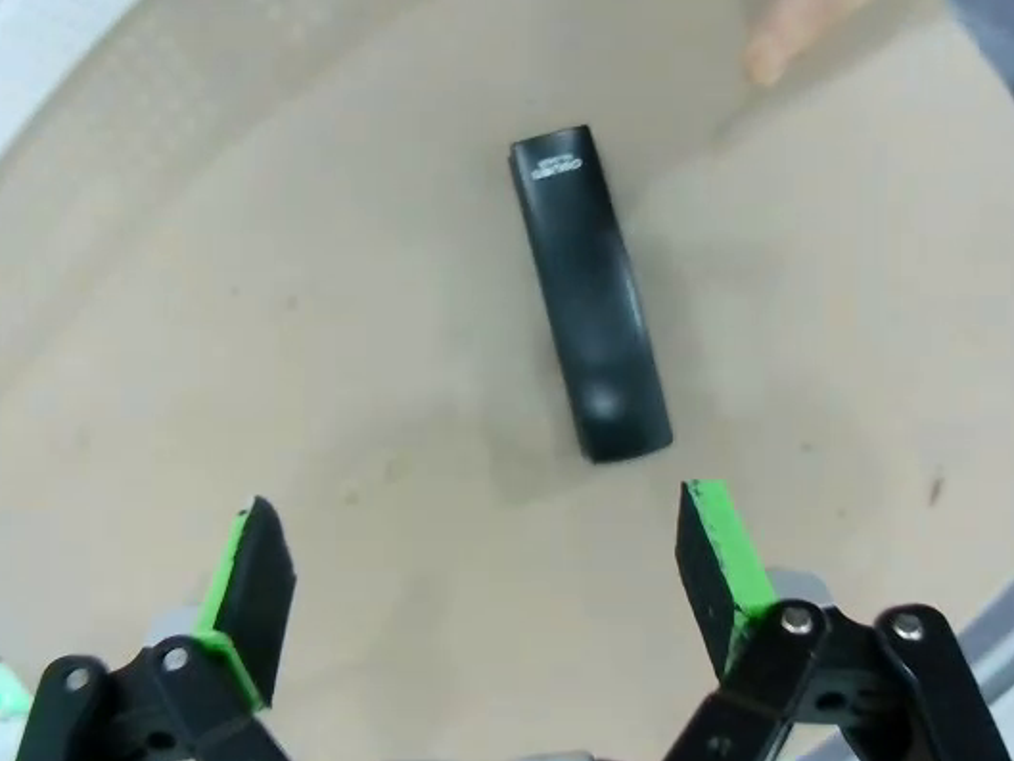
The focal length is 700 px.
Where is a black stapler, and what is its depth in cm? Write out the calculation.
Pixel: (589, 294)
Edges: (550, 134), (631, 456)
Span in the image = sqrt((631 - 550)^2 + (456 - 134)^2) = 332 px
True span: about 10.8 cm
Depth = focal length * true span / span in the image = 700 * 10.8 / 332 = 22.8 cm
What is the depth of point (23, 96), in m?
0.245
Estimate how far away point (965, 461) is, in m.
0.264
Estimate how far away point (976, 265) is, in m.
0.259
